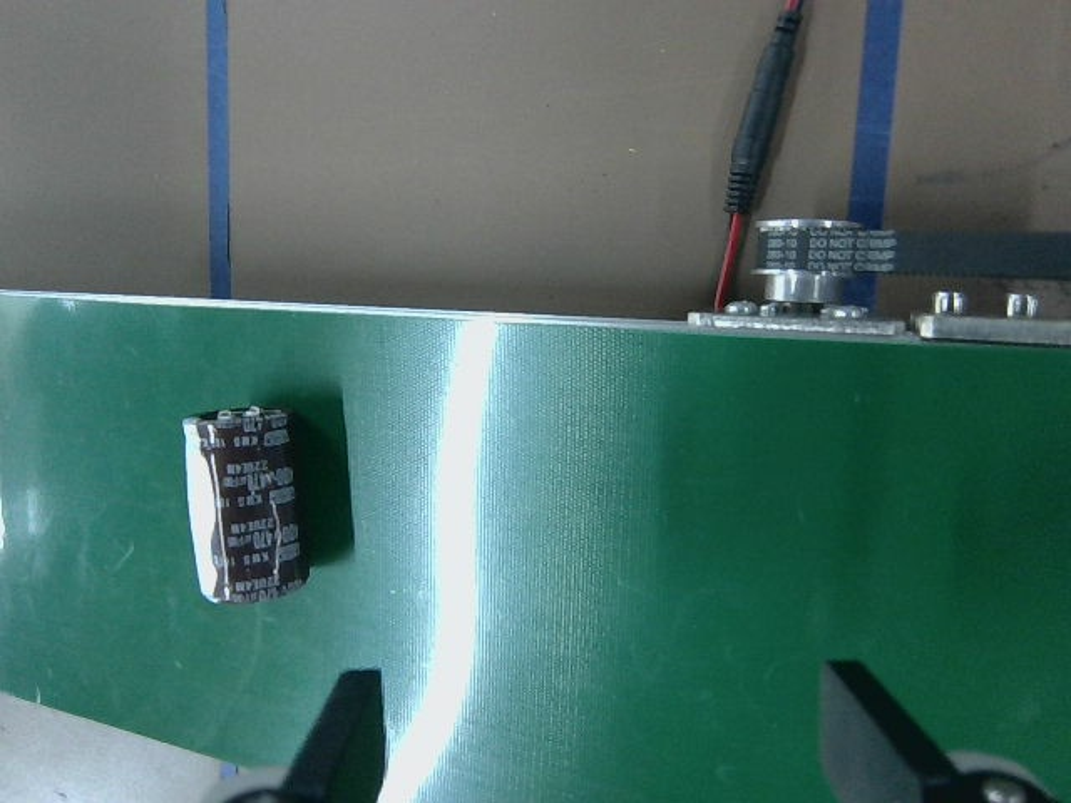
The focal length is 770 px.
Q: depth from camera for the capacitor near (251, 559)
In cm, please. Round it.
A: 22 centimeters
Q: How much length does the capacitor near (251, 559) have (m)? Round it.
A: 0.06 meters
